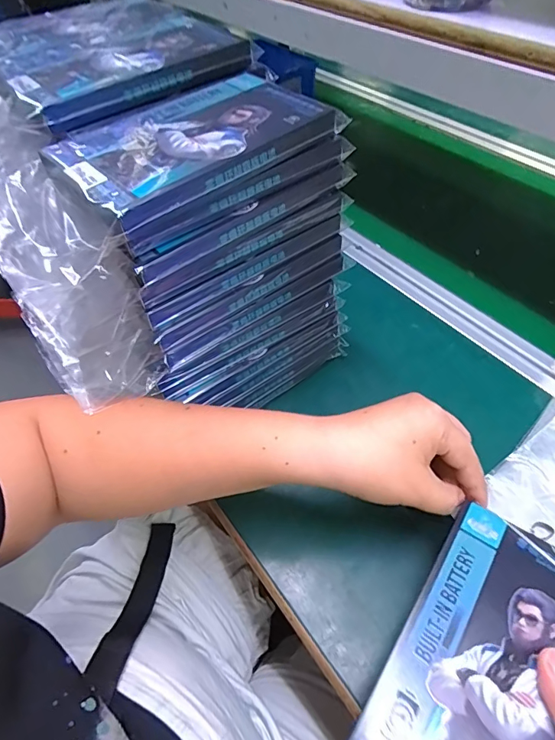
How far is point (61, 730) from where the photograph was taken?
0.176 m

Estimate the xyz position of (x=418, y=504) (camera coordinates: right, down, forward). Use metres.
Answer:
(0.087, 0.083, 0.271)

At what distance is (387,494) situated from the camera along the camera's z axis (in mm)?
265

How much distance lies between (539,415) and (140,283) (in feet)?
1.136

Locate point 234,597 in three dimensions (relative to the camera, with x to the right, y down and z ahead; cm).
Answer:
(-4.3, 22.5, 43.5)

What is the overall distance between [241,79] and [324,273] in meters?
0.152

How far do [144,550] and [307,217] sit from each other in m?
0.341

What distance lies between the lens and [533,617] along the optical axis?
0.251 meters

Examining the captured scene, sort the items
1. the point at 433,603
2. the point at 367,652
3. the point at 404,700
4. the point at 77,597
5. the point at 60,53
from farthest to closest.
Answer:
the point at 77,597
the point at 60,53
the point at 367,652
the point at 433,603
the point at 404,700

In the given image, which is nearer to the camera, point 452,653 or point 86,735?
point 86,735

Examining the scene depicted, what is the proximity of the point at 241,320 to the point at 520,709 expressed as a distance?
27.9cm

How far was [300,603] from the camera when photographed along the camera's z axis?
0.308 m

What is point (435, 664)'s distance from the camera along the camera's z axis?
0.239m

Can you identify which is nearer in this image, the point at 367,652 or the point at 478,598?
the point at 478,598

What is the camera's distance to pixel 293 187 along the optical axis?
29.6 centimetres

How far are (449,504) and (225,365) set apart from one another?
186 mm

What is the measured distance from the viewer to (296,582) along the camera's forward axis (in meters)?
0.318

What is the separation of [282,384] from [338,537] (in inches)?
5.43

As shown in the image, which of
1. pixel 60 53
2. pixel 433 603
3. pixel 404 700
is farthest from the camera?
pixel 60 53

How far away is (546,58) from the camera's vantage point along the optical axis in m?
0.308

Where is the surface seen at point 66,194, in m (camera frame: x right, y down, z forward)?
(-0.132, -0.110, 0.275)

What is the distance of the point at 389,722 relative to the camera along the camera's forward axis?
0.737 feet
